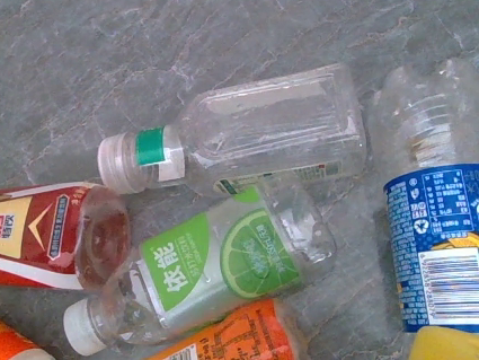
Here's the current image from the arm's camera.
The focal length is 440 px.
Query: Moving the blue-labelled bottle @ column 450, row 229 only sideways to close the gap with the green-labelled bottle @ column 209, row 263, does it go right or left? Return JSON.
Result: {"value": "left"}
Query: Which side edge of the image, left or right, would the blue-labelled bottle @ column 450, row 229 reach if pushed sideways along the longest route out? Return JSON.
Result: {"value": "left"}
Query: Would sliding the green-labelled bottle @ column 209, row 263 leftward in the image start closing the horizontal gap to the red-labelled bottle @ column 7, row 235? Return JSON.
Result: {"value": "yes"}
